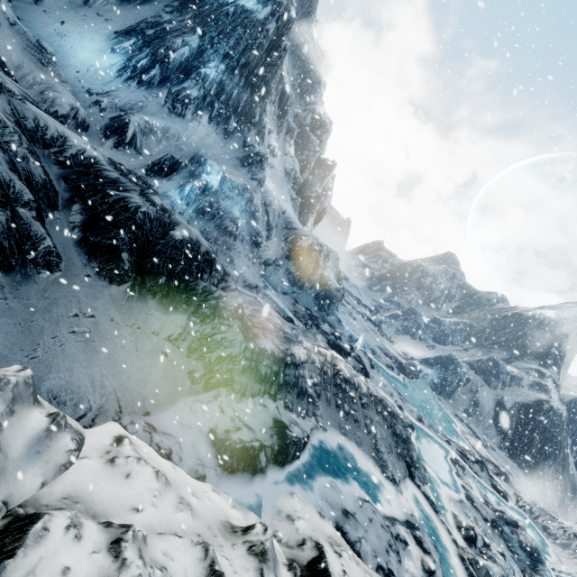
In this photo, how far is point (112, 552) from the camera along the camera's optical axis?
3.31 m

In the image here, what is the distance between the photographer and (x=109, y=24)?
863 inches

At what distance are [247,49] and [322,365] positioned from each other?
25.7 metres

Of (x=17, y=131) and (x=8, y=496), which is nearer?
(x=8, y=496)

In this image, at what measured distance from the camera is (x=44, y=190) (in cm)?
720

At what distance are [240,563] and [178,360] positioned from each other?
183 inches

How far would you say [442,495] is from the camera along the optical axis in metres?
14.9

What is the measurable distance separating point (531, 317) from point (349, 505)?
243 ft

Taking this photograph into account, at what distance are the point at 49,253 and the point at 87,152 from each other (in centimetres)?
451

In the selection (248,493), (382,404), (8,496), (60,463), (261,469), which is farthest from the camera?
(382,404)

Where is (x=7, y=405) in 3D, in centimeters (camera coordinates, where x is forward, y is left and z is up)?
(400, 389, -162)

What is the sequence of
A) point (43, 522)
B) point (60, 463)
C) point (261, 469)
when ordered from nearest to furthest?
point (43, 522), point (60, 463), point (261, 469)

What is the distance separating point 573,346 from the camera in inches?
2388

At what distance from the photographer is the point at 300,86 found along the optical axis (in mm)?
39375

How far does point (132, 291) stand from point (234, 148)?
2064 cm

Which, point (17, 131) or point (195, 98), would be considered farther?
point (195, 98)

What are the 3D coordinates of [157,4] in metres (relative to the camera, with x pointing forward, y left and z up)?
(24.47, 11.13, 24.05)

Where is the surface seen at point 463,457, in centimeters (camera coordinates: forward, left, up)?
(2331, -1417, -1366)

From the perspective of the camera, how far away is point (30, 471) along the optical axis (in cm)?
387

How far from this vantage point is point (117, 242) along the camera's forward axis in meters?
8.02

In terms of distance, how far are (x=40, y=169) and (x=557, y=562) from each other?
3520 cm

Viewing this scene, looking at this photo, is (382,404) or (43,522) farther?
(382,404)

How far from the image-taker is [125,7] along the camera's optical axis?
76.6 ft
